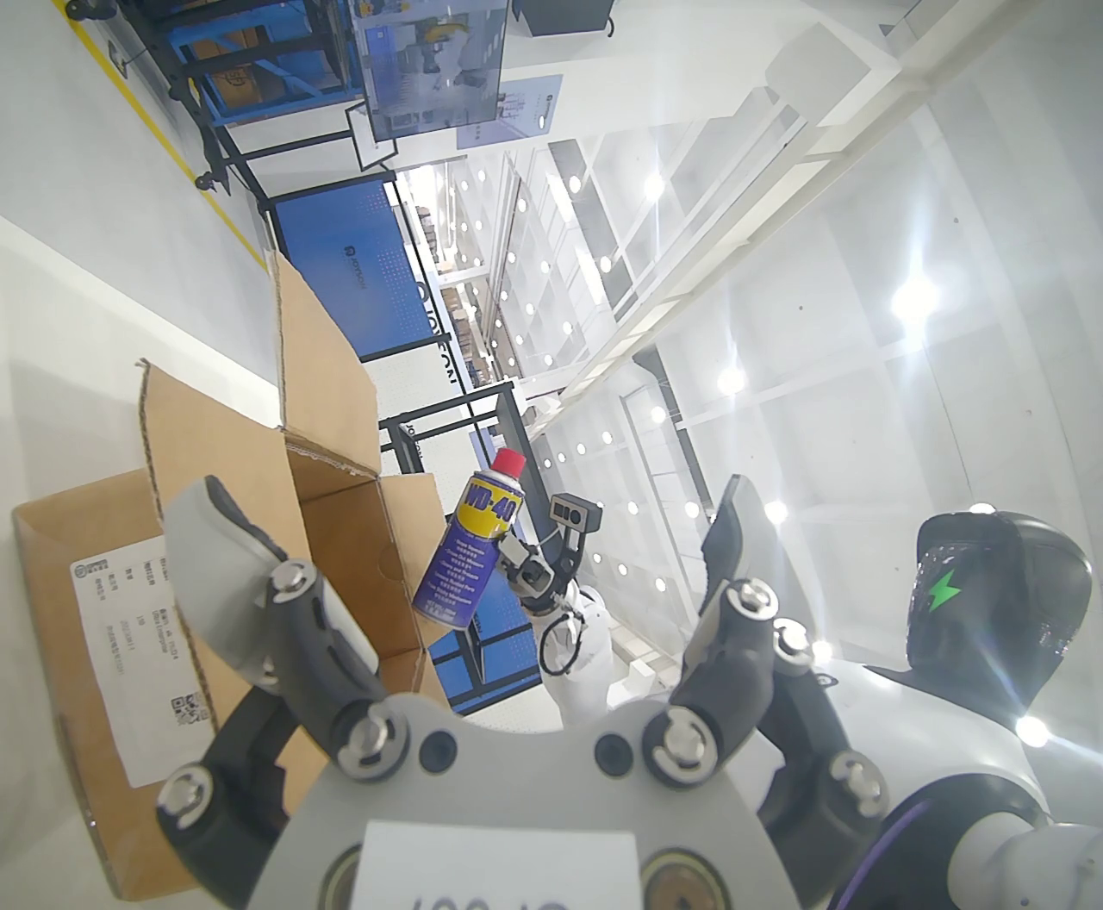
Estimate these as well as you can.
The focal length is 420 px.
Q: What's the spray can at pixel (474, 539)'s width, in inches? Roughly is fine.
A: Roughly 2 in.
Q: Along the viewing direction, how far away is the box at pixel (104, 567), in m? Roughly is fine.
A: Roughly 0.20 m.
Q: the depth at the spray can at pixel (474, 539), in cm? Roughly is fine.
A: Roughly 43 cm.
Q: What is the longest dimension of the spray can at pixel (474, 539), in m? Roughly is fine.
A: Roughly 0.20 m.
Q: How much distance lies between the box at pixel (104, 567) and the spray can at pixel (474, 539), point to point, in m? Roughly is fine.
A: Roughly 0.29 m.
